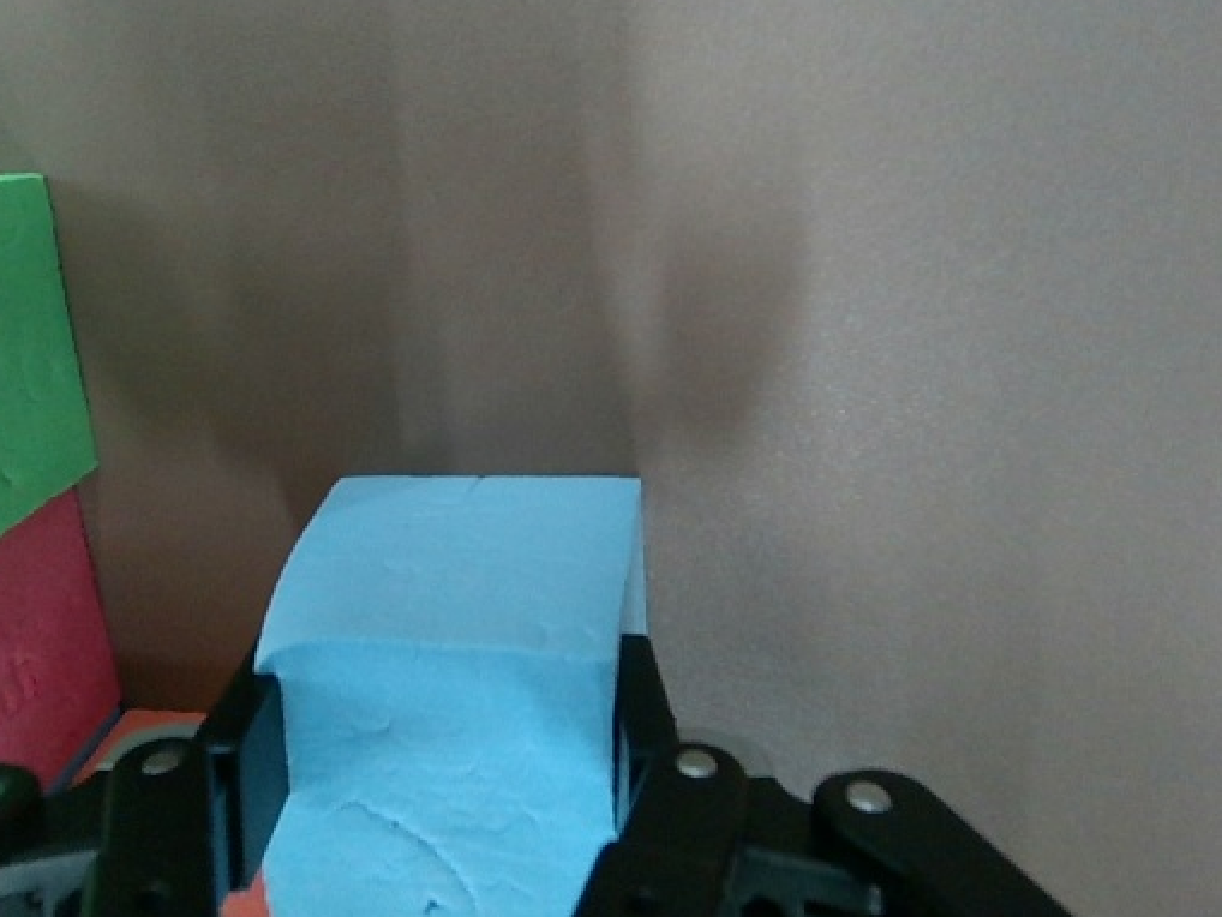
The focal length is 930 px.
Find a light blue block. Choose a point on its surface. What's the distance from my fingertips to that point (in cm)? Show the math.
Where the fingertips would meet: pixel (453, 714), depth ≈ 16.4 cm
Light blue block: pixel (447, 618), depth ≈ 13.4 cm
Ahead = object depth - fingertip depth = 13.4 - 16.4 = -3.0 cm
Right of the fingertips ≈ 0.1 cm
Down from the fingertips ≈ -2.6 cm
Total distance = √(ahead² + right² + down²) = √((-3.0)² + 0.1² + (-2.6)²) = 4.0 cm
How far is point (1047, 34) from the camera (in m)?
0.147
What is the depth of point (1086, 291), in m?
0.158
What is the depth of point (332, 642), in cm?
13.0
